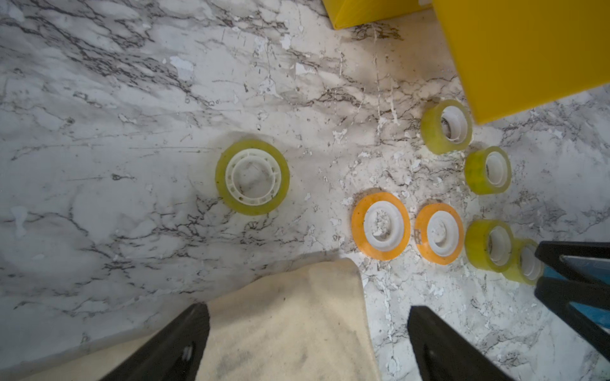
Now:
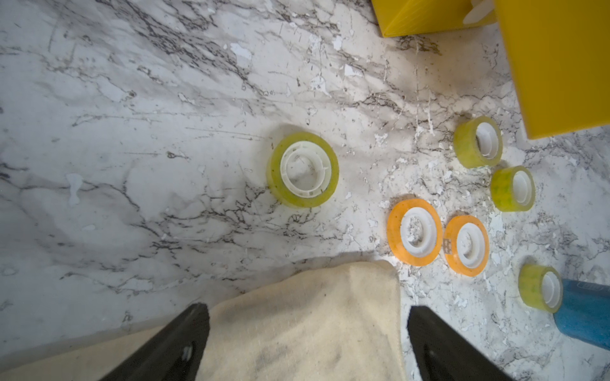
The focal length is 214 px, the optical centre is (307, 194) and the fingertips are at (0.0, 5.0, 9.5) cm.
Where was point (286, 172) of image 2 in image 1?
[235, 181]
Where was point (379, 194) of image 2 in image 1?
[341, 192]
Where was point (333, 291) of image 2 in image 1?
[293, 295]
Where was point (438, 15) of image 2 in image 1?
[388, 1]
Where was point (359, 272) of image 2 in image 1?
[318, 273]
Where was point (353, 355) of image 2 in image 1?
[320, 354]
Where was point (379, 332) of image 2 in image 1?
[346, 330]
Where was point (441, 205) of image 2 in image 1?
[410, 195]
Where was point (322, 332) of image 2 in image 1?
[286, 334]
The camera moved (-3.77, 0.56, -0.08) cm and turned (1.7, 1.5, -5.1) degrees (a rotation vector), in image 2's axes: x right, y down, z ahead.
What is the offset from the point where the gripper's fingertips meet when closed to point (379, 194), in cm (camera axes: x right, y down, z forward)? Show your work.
Match in image 1: (341, 192)
Lens distortion: small
Corrected for the turn = (341, 192) rotated by (-1.7, -1.5, 5.1) degrees = (335, 201)
Shift in x = 335 - 379 = -44 px
Pixels from centre = 335 - 307 = 28 px
Depth = (focal length * move right - pixels from centre * move ahead) / shift = (214 * (-3.77) - 28 * (-0.08)) / (-44) = (-806.78 - (-2.24)) / (-44) = -804.54 / (-44) = 18.3 cm
Right of the camera = (x - centre x) * depth / focal length = (379 - 307) * 18.3 / 214 = 6.2 cm
Down from the camera = (y - centre y) * depth / focal length = (194 - 194) * 18.3 / 214 = 0.0 cm
Offset = (right, down, depth) - fingertips = (6.2, 0.0, 18.3) - (0.0, 5.0, 9.5) = (6.2, -5.0, 8.8) cm
Between the fingers? no
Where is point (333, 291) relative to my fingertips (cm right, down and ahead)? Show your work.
Match in image 1: (293, 295)
Lens distortion: small
Corrected for the turn = (293, 295) rotated by (-1.7, -1.5, 5.1) degrees = (278, 301)
Shift in x = 278 - 333 = -55 px
Pixels from centre = 278 - 307 = -29 px
Depth = (focal length * move right - pixels from centre * move ahead) / shift = (214 * (-3.77) - (-29) * (-0.08)) / (-55) = (-806.78 - 2.32) / (-55) = -809.1 / (-55) = 14.7 cm
Right of the camera: about 1.8 cm
Down from the camera: about 6.3 cm
Offset = (right, down, depth) - fingertips = (1.8, 6.3, 14.7) - (0.0, 5.0, 9.5) = (1.8, 1.3, 5.2) cm
Between the fingers? no
